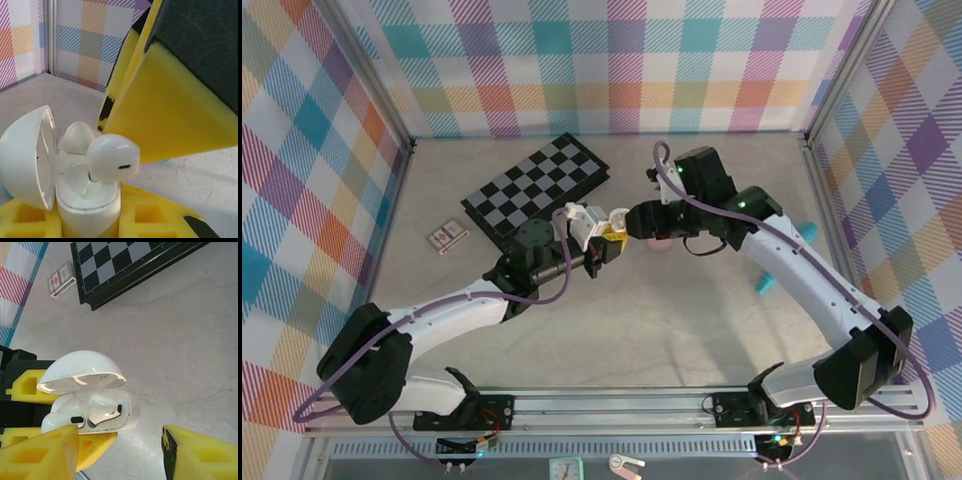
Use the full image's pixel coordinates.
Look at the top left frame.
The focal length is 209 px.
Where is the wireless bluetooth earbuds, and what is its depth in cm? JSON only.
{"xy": [77, 137], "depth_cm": 7.9}
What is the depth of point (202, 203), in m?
0.36
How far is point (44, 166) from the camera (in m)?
0.07
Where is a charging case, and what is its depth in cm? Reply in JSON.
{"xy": [25, 158], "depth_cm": 5.6}
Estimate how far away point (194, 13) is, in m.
0.04
